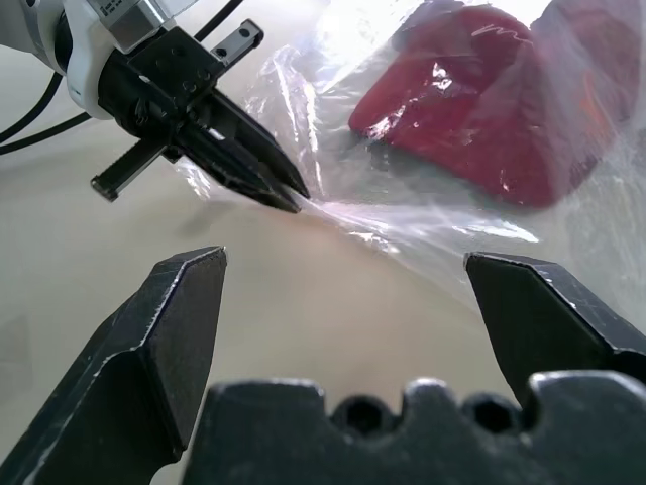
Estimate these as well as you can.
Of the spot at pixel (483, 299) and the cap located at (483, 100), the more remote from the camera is the cap located at (483, 100).
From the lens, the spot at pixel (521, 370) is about 76 mm away.
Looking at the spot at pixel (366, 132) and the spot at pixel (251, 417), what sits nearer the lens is the spot at pixel (251, 417).
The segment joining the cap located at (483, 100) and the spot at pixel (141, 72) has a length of 189 mm.
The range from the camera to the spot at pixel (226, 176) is 207 mm.
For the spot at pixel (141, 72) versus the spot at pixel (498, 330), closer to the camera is the spot at pixel (498, 330).
